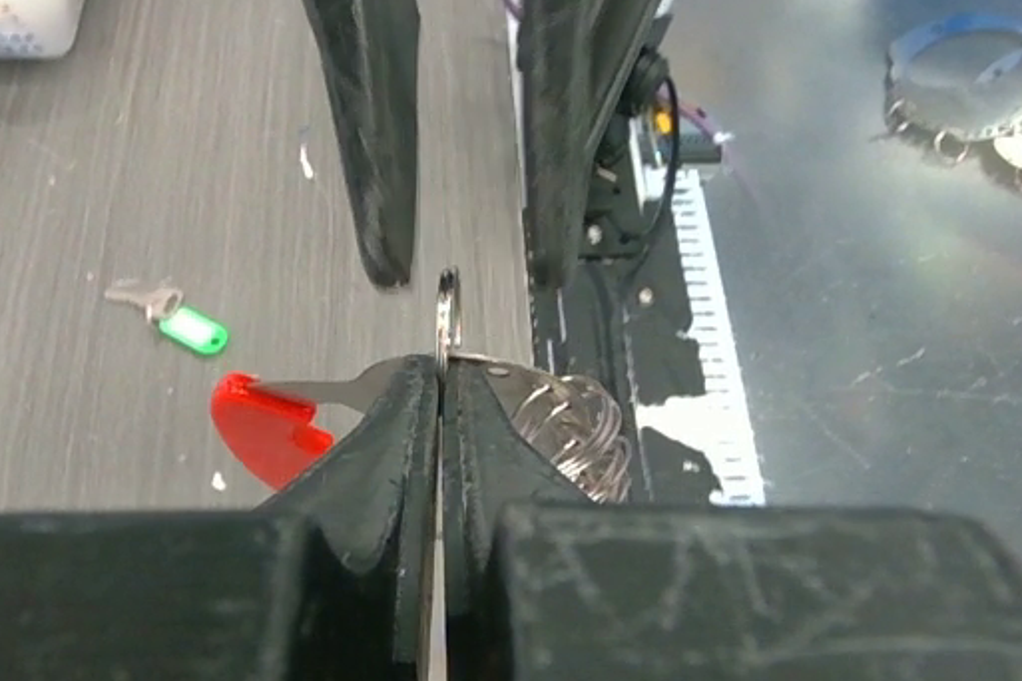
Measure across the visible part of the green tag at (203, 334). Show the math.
Real size ≈ 4.1 cm
Endpoints: (167, 317), (224, 345)
Apparent size = sqrt((224 - 167)^2 + (345 - 317)^2) = 64 px
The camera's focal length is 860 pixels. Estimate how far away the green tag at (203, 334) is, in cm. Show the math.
Depth = focal length * real size / apparent size = 860 * 4.1 / 64 = 55.1 cm
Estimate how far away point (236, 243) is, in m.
0.584
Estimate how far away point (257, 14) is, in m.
0.688
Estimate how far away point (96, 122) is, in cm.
63.3
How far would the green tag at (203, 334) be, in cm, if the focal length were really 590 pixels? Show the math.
Depth = focal length * real size / apparent size = 590 * 4.1 / 64 = 37.8 cm
